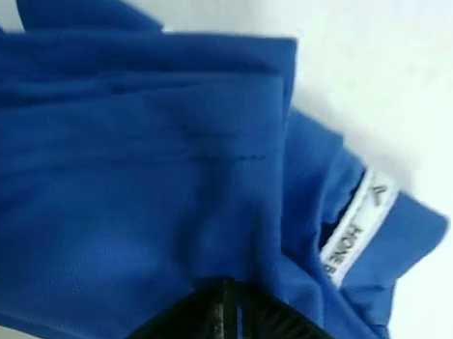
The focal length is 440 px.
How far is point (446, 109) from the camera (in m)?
0.128
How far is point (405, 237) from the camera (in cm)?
13.0
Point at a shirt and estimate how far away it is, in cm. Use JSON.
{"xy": [116, 174], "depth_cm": 12.8}
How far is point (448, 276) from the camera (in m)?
0.149
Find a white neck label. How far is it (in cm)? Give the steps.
Location: (352, 227)
Endpoints: (330, 277), (386, 174)
Size in the image = sqrt((386 - 330)^2 + (277 - 174)^2) = 117 px
Actual size: about 3.4 cm
Distance = focal length * actual size / size in the image = 440 * 3.4 / 117 = 12.8 cm
